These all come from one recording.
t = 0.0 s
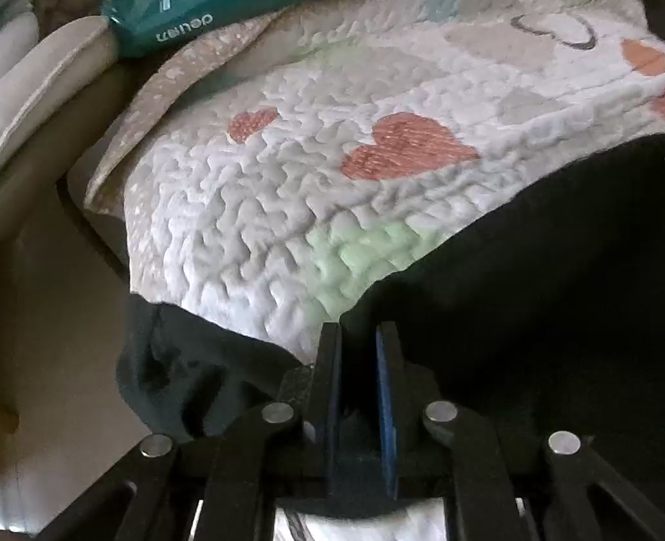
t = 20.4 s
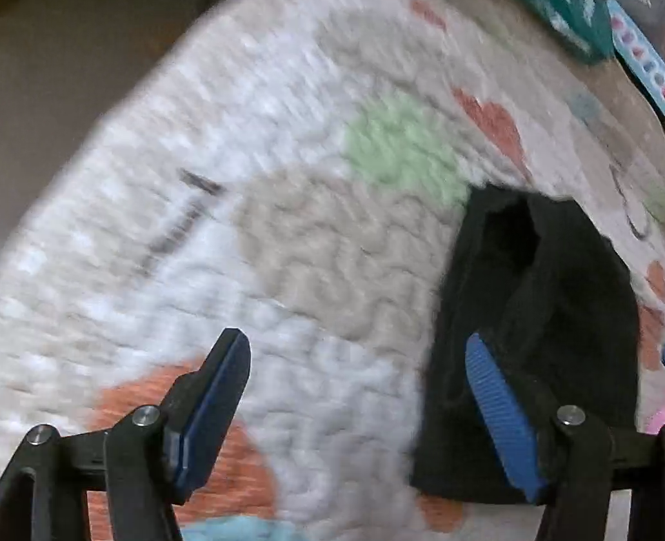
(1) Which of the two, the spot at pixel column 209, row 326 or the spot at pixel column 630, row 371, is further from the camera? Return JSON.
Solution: {"result": "spot at pixel column 630, row 371"}
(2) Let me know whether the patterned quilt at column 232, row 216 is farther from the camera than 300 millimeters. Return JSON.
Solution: {"result": false}
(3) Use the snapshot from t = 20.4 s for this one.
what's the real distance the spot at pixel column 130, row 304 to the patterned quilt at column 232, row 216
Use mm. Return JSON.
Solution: {"result_mm": 62}
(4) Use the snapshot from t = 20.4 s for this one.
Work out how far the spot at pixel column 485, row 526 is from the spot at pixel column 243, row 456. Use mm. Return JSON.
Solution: {"result_mm": 162}
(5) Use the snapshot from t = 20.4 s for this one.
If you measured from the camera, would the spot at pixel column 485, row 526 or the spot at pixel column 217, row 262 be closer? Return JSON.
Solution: {"result": "spot at pixel column 217, row 262"}
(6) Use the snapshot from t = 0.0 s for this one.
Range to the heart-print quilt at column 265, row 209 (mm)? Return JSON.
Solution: {"result_mm": 252}
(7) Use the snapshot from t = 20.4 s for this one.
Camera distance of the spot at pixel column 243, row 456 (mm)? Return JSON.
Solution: {"result_mm": 148}
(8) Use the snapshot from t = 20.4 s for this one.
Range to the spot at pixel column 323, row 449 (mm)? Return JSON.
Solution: {"result_mm": 164}
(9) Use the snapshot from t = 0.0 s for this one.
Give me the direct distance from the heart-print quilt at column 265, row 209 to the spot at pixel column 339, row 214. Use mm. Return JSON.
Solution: {"result_mm": 49}
